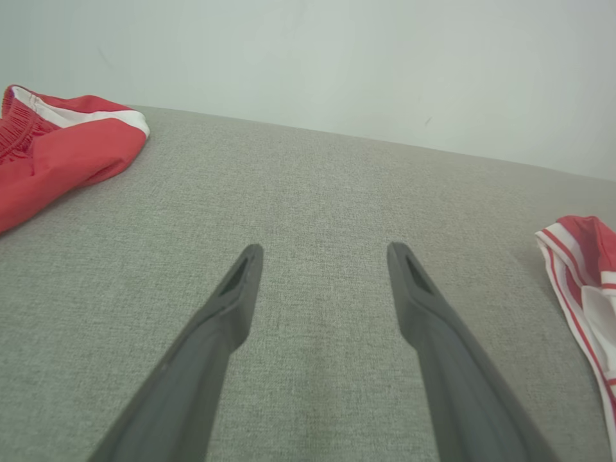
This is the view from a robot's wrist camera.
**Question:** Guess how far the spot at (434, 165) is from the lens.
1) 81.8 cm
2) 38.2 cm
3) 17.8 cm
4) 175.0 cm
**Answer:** 2

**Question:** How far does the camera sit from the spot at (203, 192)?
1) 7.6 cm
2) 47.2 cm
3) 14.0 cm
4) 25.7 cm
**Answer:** 4

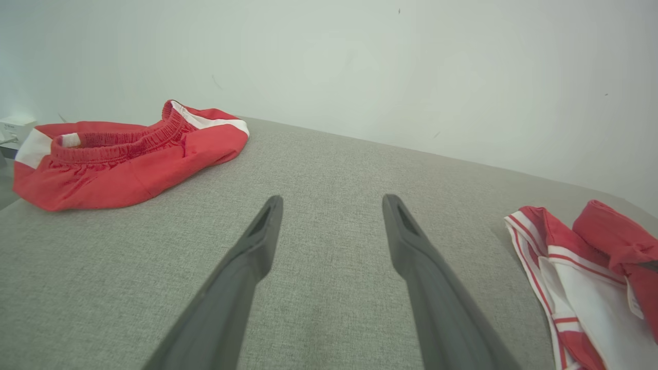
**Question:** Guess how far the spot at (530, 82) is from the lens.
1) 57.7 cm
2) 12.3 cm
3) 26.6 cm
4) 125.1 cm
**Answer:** 1

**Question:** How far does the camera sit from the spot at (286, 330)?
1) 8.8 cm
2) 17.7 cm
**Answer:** 2

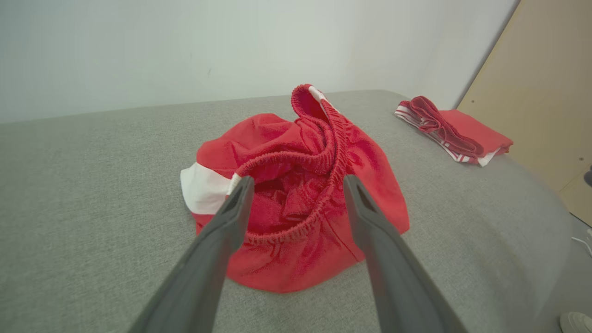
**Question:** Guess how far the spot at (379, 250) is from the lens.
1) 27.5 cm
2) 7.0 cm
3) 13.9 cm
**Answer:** 2

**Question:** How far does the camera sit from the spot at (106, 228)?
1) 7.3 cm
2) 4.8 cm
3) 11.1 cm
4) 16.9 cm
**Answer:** 4

